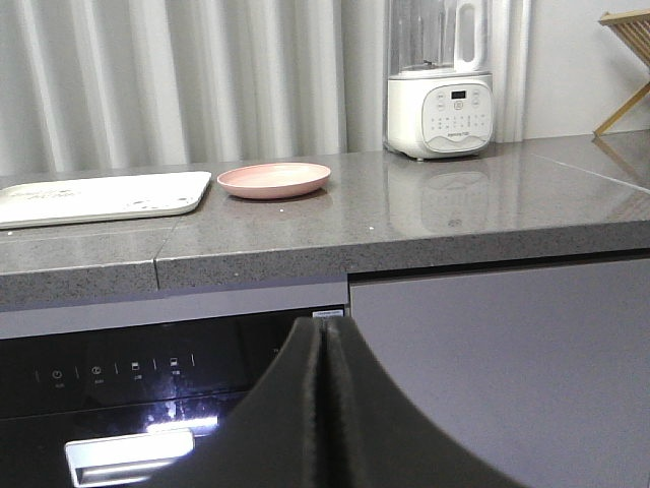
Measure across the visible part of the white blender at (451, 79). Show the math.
True size ≈ 21.2 cm
Opposite edges: (387, 79), (491, 79)
Size in pixels = 491 - 387 = 104 px
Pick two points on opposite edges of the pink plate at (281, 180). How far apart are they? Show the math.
True size ≈ 18.7 cm
Opposite edges: (217, 180), (326, 180)
Size in pixels = 326 - 217 = 109 px
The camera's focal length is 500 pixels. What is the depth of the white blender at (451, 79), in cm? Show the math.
Depth = focal length * true size / size in pixels = 500 * 21.2 / 104 = 101.9 cm
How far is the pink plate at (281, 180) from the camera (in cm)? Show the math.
Depth = focal length * true size / size in pixels = 500 * 18.7 / 109 = 85.8 cm
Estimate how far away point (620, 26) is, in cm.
111.8
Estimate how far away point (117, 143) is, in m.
1.180
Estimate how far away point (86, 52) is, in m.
1.133
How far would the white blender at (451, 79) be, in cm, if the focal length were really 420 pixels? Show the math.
Depth = focal length * true size / size in pixels = 420 * 21.2 / 104 = 85.6 cm
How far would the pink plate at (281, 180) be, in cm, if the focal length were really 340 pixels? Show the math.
Depth = focal length * true size / size in pixels = 340 * 18.7 / 109 = 58.3 cm
